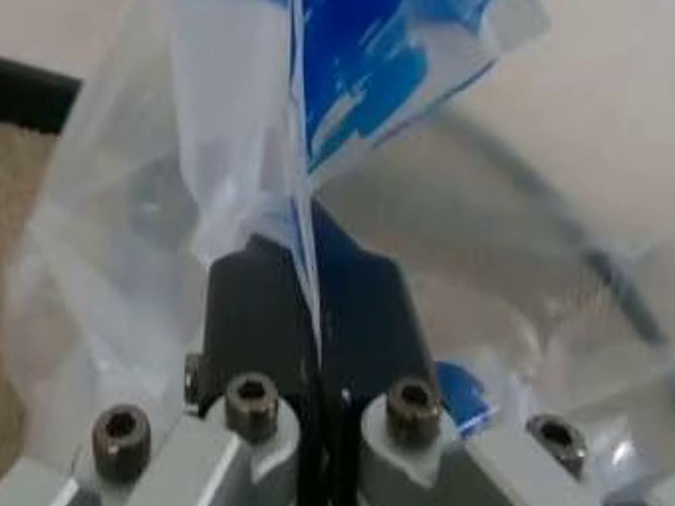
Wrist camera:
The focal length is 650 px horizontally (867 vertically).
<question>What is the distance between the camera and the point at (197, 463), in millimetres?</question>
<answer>Around 76 mm</answer>
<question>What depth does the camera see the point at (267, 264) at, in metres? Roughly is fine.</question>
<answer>Around 0.12 m</answer>
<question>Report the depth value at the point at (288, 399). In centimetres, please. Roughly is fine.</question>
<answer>Around 10 cm</answer>
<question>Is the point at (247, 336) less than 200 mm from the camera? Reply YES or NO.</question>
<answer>YES</answer>
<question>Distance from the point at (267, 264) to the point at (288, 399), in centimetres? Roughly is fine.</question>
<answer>Around 3 cm</answer>
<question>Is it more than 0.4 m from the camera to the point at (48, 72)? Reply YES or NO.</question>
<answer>YES</answer>
